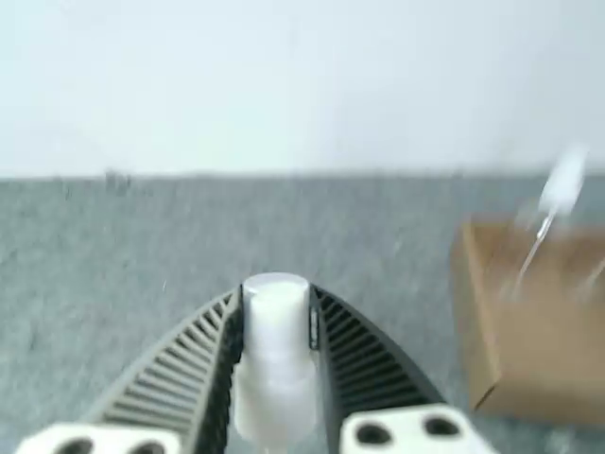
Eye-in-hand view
Compare the depth of point <406, 277> and point <45, 139>; which is closer to the camera?
=> Point <406, 277>
Could you work out the distance between the white wall seen at <284, 86> and point <374, 177> in m?
=> Around 0.147 m
How far away does point <263, 113> sit from the point where this was shot in m?
=> Around 0.470 m
What's the distance from my viewpoint to point <467, 113> in m?
=> Around 0.481 m
